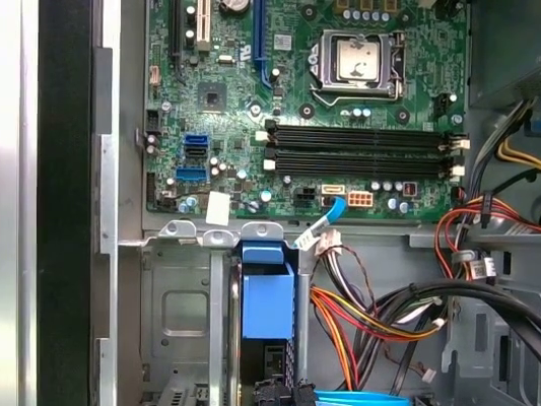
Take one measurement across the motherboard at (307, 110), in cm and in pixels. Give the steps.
Real size: about 24.6 cm
Edge pixels: (146, 110), (463, 110)
Apparent size = 463 - 146 = 317 px
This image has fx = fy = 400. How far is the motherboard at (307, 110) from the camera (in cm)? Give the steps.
Depth = focal length * real size / apparent size = 400 * 24.6 / 317 = 31.0 cm
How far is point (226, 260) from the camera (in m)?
0.170
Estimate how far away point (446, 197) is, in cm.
31.7
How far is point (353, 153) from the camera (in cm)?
30.7
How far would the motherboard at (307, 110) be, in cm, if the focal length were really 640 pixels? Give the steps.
Depth = focal length * real size / apparent size = 640 * 24.6 / 317 = 49.7 cm
